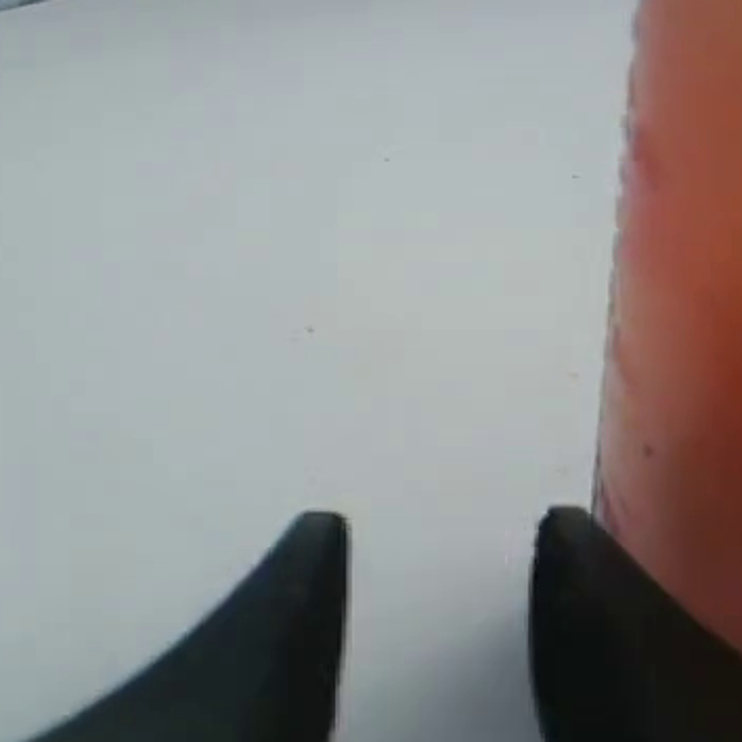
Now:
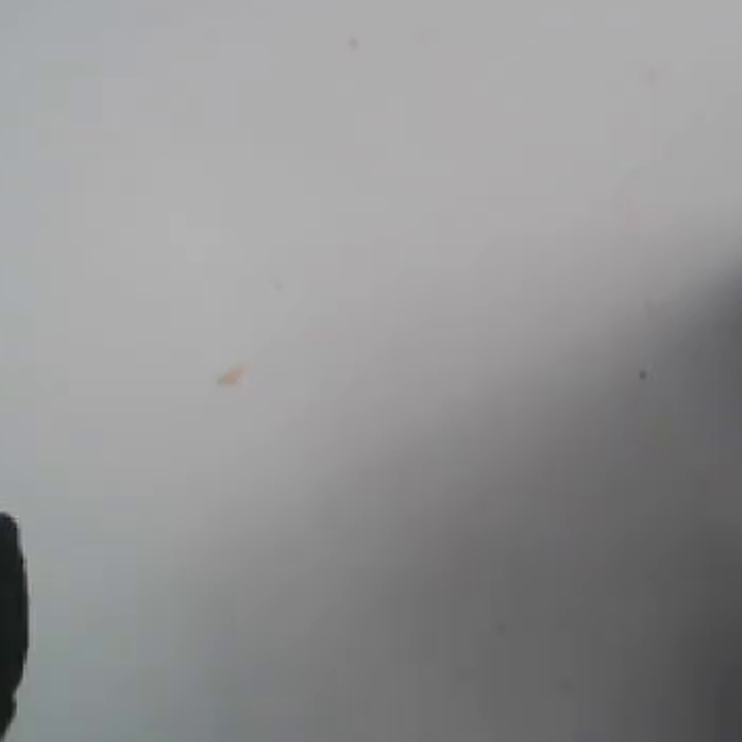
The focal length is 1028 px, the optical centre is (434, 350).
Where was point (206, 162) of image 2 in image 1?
[179, 437]
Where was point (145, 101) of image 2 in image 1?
[128, 376]
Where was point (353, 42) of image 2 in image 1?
[320, 329]
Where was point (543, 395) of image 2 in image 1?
[478, 684]
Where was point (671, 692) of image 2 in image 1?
out of view
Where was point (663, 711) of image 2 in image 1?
out of view
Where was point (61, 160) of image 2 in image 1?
[45, 429]
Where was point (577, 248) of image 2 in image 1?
[513, 538]
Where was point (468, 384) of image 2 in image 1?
[409, 671]
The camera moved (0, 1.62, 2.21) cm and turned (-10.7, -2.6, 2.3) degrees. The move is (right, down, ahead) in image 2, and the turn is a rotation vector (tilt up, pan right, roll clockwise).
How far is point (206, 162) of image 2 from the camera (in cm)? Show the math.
Same point in image 1: (179, 437)
Lens distortion: small
Without the rotation = (179, 437) rotated by (10.7, 2.6, -2.3) degrees = (228, 254)
Shift in y = 254 − 162 = 92 px
Pixels from centre = 254 − 350 = -96 px
Depth = (focal length × move down − pixels from centre × move ahead) ÷ shift = (1028 × 1.62 − (-96) × 2.21) ÷ 92 = (1665.36 − (-212.16)) ÷ 92 = 1877.52 ÷ 92 = 20.4 cm
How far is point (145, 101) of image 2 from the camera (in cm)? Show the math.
Same point in image 1: (128, 376)
Lens distortion: small
Without the rotation = (128, 376) rotated by (10.7, 2.6, -2.3) degrees = (172, 195)
Shift in y = 195 − 101 = 94 px
Pixels from centre = 195 − 350 = -155 px
Depth = (focal length × move down − pixels from centre × move ahead) ÷ shift = (1028 × 1.62 − (-155) × 2.21) ÷ 94 = (1665.36 − (-342.55)) ÷ 94 = 2007.91 ÷ 94 = 21.4 cm
